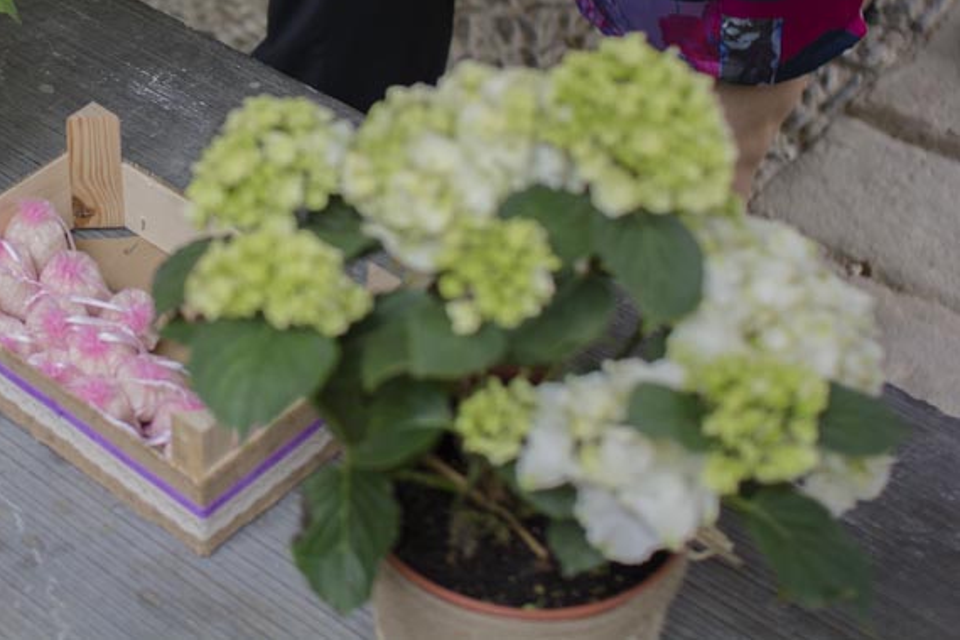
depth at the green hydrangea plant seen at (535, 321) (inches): 46.9
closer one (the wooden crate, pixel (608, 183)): pixel (608, 183)
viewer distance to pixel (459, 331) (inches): 46.1
